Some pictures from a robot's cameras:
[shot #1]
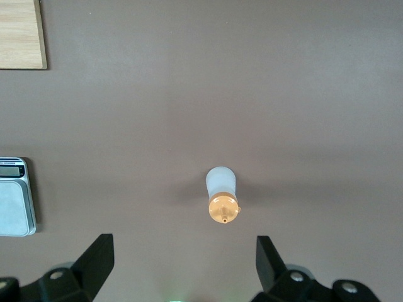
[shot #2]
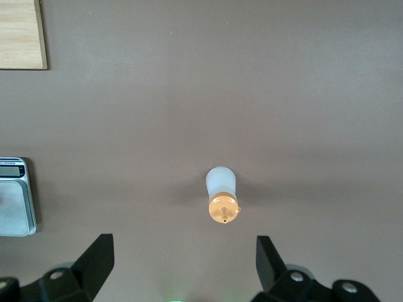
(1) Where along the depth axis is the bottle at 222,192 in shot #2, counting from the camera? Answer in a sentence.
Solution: I'd say 0.45 metres.
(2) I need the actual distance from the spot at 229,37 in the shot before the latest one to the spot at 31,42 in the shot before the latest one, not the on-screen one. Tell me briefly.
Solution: Roughly 0.42 metres in a straight line.
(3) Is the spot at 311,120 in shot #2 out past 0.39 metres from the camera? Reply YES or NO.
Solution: YES
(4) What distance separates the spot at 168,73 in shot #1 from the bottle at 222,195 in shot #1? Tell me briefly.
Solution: 0.29 metres
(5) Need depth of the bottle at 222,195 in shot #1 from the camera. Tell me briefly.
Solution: Somewhere near 0.43 metres.
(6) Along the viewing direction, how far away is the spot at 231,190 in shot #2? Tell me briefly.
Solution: 0.46 metres, roughly.
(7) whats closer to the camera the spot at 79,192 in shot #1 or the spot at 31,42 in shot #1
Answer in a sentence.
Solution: The closer one is the spot at 31,42 in shot #1.
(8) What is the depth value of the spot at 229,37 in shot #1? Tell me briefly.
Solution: Roughly 0.51 metres from the viewpoint.
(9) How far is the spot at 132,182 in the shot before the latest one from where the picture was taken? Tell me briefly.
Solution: Somewhere near 0.59 metres.
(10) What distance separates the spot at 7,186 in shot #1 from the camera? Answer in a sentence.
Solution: The depth is 0.57 metres.
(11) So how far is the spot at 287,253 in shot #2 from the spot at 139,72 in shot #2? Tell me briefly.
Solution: Just about 0.57 metres.
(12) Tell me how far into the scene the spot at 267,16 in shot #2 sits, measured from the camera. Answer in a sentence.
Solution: Its depth is about 0.50 metres.
